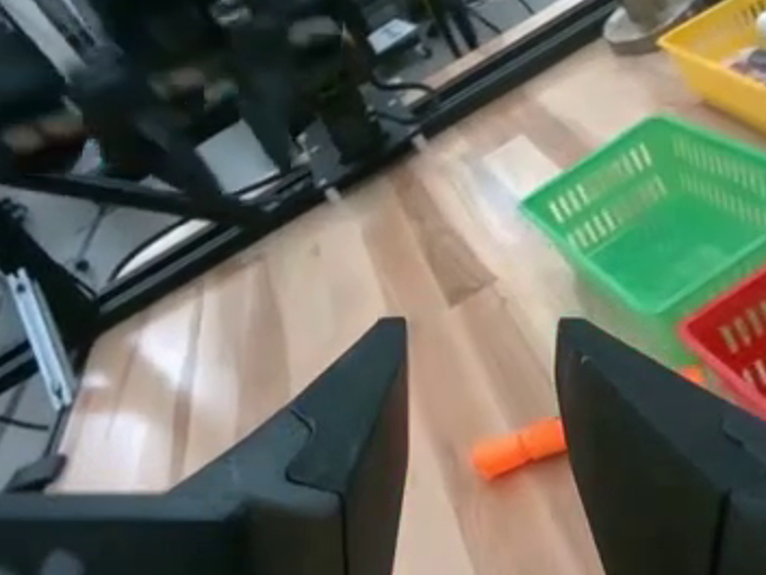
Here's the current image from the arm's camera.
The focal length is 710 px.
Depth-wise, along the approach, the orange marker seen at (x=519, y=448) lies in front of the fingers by 19 cm.
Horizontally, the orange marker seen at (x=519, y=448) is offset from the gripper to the right.
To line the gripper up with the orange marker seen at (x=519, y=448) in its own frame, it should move 4 cm to the right and 18 cm down.
